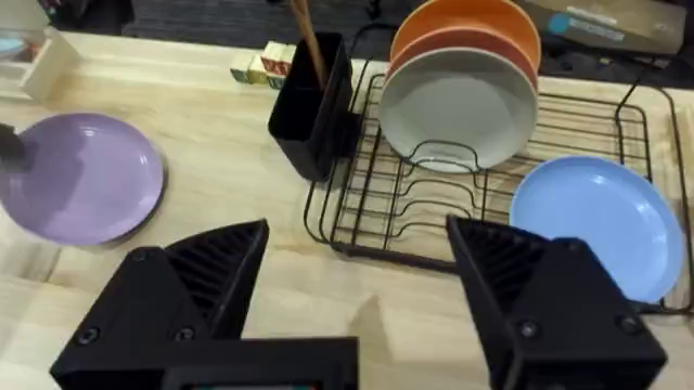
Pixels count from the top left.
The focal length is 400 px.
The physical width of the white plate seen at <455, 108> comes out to 7in.
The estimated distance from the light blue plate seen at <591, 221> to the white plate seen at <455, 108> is 8in.
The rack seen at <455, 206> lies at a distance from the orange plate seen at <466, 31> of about 8in.
